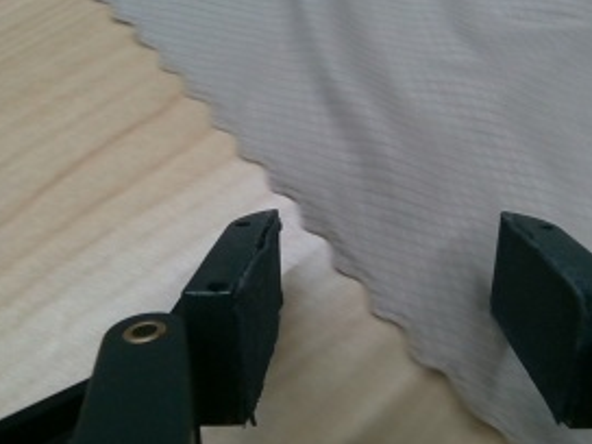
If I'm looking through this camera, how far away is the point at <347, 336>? 4.2 inches.
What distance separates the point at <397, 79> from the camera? Roughly 5.4 inches from the viewpoint.
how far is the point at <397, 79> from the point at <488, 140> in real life ~1.3 inches
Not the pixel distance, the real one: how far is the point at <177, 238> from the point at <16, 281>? My estimate is 1.5 inches.
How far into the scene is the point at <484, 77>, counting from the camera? That's 5.3 inches.
